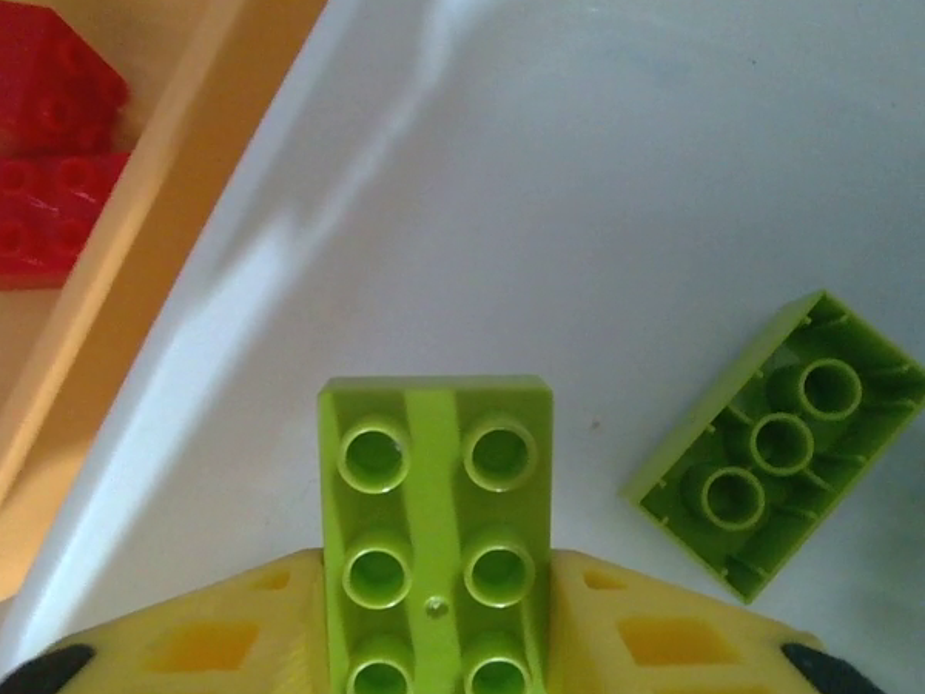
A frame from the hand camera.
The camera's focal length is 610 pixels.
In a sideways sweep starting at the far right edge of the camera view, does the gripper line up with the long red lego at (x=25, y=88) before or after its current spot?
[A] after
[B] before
A
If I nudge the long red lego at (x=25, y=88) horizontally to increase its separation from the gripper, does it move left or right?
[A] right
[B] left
B
